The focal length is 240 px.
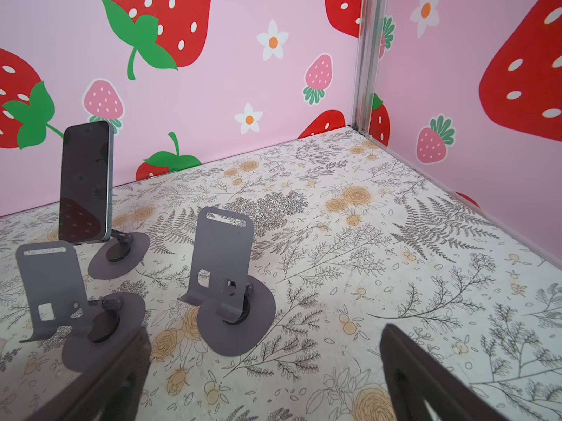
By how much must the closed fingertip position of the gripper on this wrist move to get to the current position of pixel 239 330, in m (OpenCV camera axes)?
(-0.037, 0.068, 0.151)

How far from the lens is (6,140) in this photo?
1.332 feet

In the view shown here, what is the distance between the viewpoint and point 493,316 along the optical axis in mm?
241

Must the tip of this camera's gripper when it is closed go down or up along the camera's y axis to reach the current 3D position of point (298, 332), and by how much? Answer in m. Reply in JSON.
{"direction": "down", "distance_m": 0.067}

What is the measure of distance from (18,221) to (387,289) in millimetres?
642

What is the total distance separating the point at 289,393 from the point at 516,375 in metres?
0.183

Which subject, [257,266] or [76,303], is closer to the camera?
[76,303]

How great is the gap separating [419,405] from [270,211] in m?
0.310

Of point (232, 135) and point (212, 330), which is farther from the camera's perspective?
point (232, 135)

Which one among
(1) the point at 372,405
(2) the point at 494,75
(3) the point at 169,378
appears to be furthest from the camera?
(2) the point at 494,75

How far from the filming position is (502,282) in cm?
26.4

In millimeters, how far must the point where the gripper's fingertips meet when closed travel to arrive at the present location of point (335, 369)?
159

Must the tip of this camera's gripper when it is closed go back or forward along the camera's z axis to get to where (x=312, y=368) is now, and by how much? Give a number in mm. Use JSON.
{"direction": "forward", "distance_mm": 124}

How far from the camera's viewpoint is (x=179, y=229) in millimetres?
366

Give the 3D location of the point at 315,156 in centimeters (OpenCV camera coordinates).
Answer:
(6.9, -10.3, 48.7)

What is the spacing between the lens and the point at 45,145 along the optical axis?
43.0 cm

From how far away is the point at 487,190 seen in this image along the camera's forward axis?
1.257ft

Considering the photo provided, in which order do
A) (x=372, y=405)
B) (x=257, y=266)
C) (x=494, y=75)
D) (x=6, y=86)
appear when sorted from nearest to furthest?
1. (x=372, y=405)
2. (x=257, y=266)
3. (x=494, y=75)
4. (x=6, y=86)

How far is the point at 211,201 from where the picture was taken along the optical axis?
0.412m

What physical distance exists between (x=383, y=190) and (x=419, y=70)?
0.224m

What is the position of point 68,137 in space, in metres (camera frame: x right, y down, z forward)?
(-0.282, -0.091, 0.292)

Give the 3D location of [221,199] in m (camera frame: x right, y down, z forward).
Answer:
(-0.107, -0.019, 0.414)

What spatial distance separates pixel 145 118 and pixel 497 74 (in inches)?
22.74

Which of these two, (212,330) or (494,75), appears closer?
(212,330)

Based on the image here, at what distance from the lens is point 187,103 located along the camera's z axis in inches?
18.60

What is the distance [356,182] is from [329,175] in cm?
4.8

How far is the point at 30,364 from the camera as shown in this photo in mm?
237
